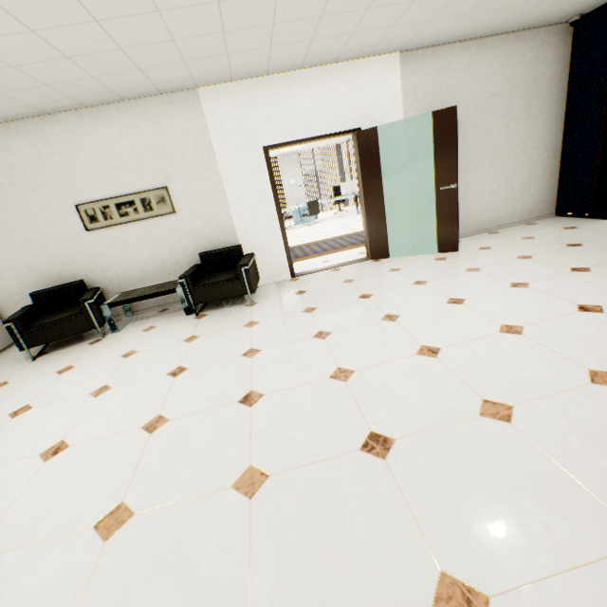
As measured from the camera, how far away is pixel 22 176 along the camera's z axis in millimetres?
4289

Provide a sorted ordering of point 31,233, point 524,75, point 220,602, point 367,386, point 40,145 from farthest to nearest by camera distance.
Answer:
point 524,75, point 31,233, point 40,145, point 367,386, point 220,602

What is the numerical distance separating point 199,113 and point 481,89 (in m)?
4.43

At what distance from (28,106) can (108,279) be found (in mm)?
2361

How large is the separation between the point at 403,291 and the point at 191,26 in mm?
3476

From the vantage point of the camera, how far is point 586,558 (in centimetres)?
112

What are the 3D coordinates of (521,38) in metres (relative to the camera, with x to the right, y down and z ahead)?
(3.38, -4.12, 4.71)

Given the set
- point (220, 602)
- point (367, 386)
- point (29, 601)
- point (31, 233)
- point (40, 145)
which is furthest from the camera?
point (31, 233)

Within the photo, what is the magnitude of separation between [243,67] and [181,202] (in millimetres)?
2013

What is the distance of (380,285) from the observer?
4.16 metres

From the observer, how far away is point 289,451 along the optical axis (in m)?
1.84

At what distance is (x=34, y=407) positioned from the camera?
2.93m

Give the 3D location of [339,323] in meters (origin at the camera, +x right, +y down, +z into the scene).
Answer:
(0.39, 0.22, 3.32)

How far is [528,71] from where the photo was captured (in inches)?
193

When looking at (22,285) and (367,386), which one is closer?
(367,386)

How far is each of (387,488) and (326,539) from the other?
0.37 meters

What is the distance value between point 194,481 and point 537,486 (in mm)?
1758

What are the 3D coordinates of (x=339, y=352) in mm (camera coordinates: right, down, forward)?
(326, 448, 2781)

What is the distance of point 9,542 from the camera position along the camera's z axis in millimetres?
1645

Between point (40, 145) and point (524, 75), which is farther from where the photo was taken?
point (524, 75)

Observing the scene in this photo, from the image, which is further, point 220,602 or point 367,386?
point 367,386

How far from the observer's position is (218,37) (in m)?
3.08

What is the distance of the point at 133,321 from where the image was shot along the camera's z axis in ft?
16.0
